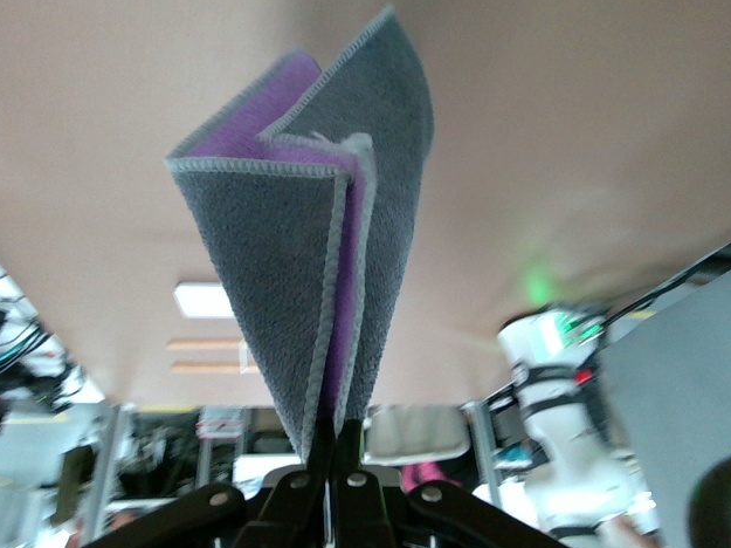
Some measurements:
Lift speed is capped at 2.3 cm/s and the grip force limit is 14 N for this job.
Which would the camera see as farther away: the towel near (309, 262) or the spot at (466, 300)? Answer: The spot at (466, 300).
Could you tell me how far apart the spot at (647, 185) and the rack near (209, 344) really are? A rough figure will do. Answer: 83 cm.
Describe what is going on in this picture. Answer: A black gripper is holding up a folded grey and purple cloth with stitched grey edges. Behind it is a broad, plain beige surface, with a white robot arm on the right. Blurry shelving and assorted items run along the bottom of the view.
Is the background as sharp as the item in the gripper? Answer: No, it's blurrier
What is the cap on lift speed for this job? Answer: The lift speed is capped at 2.3 cm/s.
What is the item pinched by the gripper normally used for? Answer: Wiping, cleaning or drying things
